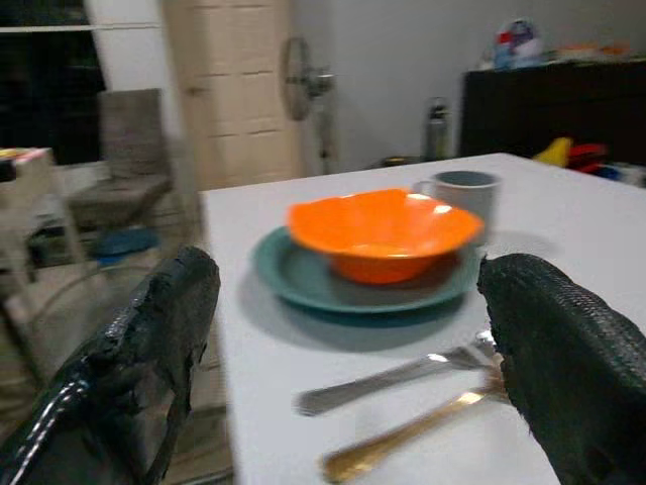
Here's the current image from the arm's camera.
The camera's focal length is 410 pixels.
**the spot at (x=233, y=290) further from lens than the fork located at (x=399, y=373)
A. No
B. Yes**
B

**With the spot at (x=495, y=264) as zero, what's the depth of the spot at (x=413, y=460)?
A. 3 inches
B. 5 inches
C. 1 inch**
B

**Distance between the spot at (x=552, y=175) and the fork located at (x=399, y=373) please
A. 17 inches
B. 26 inches
C. 11 inches**
B

**Find the distance between the spot at (x=43, y=172) and the camera.
A. 93 inches
B. 48 inches**
B

**The spot at (x=552, y=175) — depth?
A. 61 inches
B. 121 inches
C. 31 inches**
C

**Estimate how far the spot at (x=515, y=266) lies from the spot at (x=413, y=460) in the physical scene.
A. 4 inches
B. 7 inches
C. 2 inches**
B

